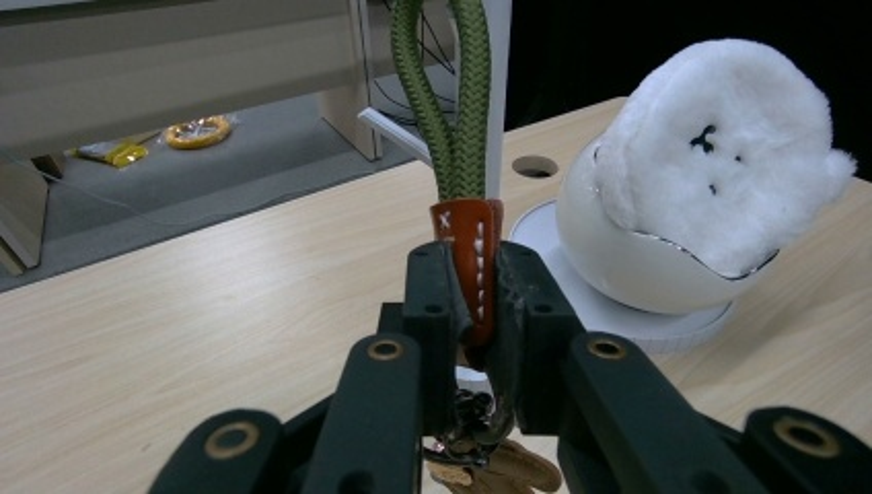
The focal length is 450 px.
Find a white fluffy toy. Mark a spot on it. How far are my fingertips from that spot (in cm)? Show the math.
Where the fingertips would meet: at (474, 276), depth ~ 11.4 cm
White fluffy toy: at (722, 169), depth ~ 25.9 cm
Ahead = object depth - fingertip depth = 25.9 - 11.4 = 14.5 cm
Right of the fingertips ~ 15.8 cm
Down from the fingertips ~ -5.3 cm
Total distance = sqrt(ahead**2 + right**2 + down**2) = sqrt(14.5**2 + 15.8**2 + (-5.3)**2) = 22.1 cm
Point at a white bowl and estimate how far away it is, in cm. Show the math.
Location: (636, 266)
Edges: (559, 191), (731, 300)
Apparent size = sqrt((731 - 559)**2 + (300 - 191)**2) = 204 px
True size ~ 11.9 cm
Distance from the camera = focal length * true size / apparent size = 450 * 11.9 / 204 = 26.2 cm
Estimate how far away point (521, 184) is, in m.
0.459
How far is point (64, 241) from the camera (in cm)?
147.1
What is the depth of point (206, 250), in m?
0.387
